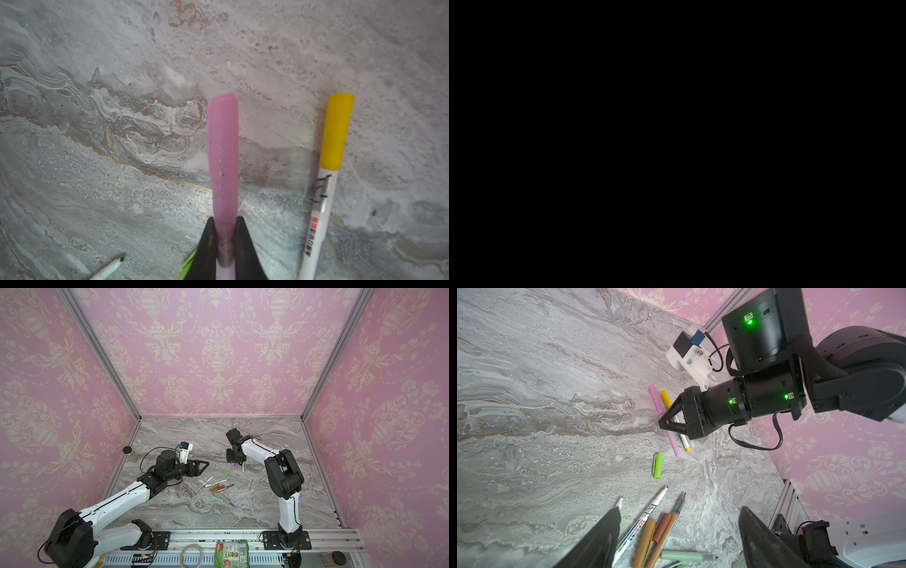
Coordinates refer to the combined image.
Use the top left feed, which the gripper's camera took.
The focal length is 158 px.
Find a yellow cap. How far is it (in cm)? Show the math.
Location: (336, 131)
Edge pixels: (326, 168), (342, 93)
Size in pixels = √((342 − 326)² + (168 − 93)²) = 77 px
Actual size ≈ 4.1 cm
Distance from the camera = focal length × actual size ÷ size in pixels = 158 × 4.1 ÷ 77 = 8.4 cm
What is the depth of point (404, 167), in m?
0.097
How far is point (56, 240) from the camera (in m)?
0.174
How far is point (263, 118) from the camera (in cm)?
10.8
